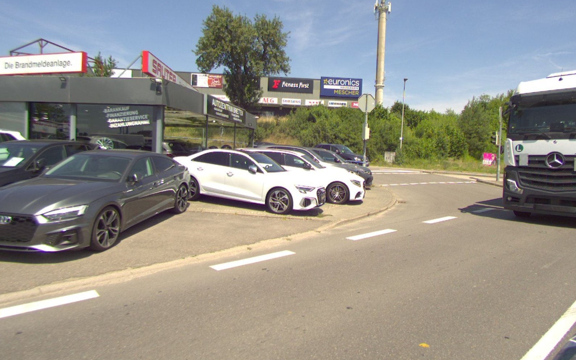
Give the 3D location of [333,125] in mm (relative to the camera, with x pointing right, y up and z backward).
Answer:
(4781, 5426, -37332)

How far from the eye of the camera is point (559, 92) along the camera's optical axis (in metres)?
8.81

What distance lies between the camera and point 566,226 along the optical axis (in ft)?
28.0

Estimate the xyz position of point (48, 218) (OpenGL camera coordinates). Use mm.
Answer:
(-3132, -476, -4778)

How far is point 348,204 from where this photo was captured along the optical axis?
11.2m

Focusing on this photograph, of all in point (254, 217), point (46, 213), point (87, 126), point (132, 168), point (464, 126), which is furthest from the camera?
point (464, 126)

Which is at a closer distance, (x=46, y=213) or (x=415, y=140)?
(x=46, y=213)

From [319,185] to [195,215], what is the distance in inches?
124

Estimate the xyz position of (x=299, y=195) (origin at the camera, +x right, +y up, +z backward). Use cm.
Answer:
(28, -36, -877)

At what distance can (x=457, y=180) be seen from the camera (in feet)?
70.7

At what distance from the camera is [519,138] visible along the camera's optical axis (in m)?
9.30

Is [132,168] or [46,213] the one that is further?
[132,168]

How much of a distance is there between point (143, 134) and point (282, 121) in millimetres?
22024

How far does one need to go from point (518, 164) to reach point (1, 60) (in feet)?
60.2

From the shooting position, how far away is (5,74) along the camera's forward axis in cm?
1401

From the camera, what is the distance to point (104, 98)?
35.3 feet

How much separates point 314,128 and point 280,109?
23343mm

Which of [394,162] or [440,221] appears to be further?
[394,162]

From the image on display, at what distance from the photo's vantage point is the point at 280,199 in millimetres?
8879

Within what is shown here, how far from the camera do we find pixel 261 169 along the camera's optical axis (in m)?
9.09

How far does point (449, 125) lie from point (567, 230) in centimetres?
3721

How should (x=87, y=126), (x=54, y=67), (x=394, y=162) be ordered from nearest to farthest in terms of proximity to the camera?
(x=54, y=67)
(x=87, y=126)
(x=394, y=162)

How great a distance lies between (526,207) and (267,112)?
5184 centimetres
